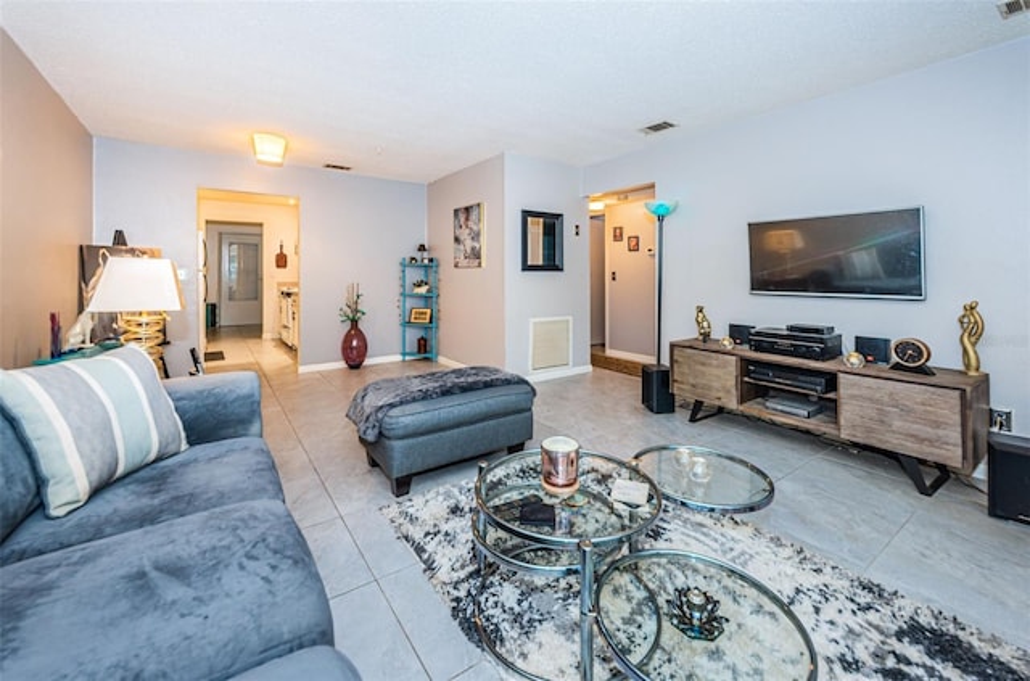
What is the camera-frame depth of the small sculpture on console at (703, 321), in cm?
372.6
